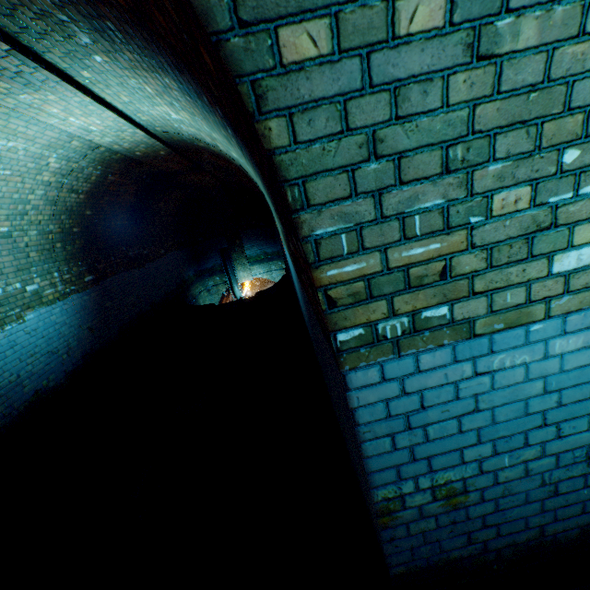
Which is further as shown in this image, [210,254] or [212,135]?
[210,254]

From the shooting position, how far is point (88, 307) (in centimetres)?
658

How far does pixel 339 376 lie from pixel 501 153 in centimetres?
100

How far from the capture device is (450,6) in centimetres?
77

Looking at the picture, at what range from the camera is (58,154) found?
4891 millimetres

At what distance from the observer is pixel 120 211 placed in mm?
8172

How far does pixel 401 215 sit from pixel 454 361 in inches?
25.9

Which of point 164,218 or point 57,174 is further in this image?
point 164,218

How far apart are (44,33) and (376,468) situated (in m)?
4.03

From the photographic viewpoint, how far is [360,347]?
1152 millimetres

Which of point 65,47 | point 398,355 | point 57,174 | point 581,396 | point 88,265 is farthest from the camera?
point 88,265

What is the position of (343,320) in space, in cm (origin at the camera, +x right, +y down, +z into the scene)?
(18, 10, 111)

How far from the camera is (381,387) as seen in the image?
1220mm

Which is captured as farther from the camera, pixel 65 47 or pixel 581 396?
pixel 65 47

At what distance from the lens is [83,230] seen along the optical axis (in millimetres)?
6727

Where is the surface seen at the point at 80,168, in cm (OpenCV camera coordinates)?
(-410, -243, 565)

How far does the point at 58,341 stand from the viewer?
18.2ft

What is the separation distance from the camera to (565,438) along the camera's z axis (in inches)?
55.0

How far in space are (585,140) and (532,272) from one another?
45 cm

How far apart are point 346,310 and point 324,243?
0.86 ft

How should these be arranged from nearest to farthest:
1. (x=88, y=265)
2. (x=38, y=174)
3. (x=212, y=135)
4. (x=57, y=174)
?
(x=212, y=135) < (x=38, y=174) < (x=57, y=174) < (x=88, y=265)

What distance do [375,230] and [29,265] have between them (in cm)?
655

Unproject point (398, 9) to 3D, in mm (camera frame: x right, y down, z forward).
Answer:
(265, -729, 753)
